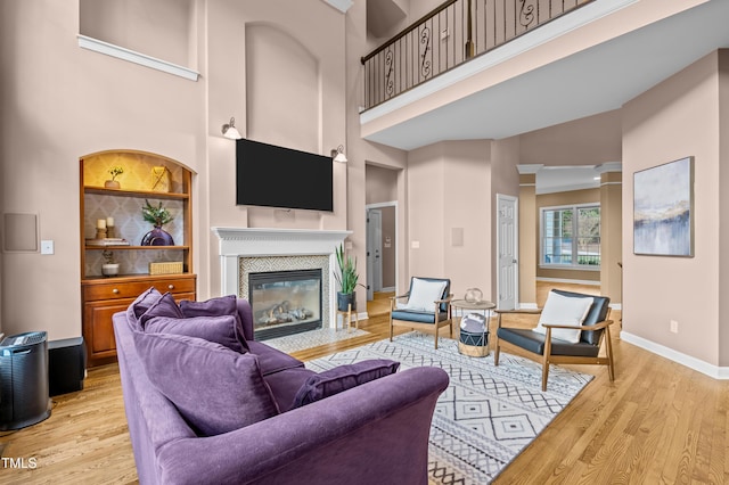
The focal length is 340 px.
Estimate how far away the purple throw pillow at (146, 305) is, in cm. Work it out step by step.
Edges: (155, 287), (129, 325)
Physical size: about 28.4 cm
Size in pixels = sqrt((155 - 129)^2 + (325 - 287)^2) = 46 px
Distance from the camera = focal length * physical size / size in pixels = 340 * 28.4 / 46 = 209.9 cm
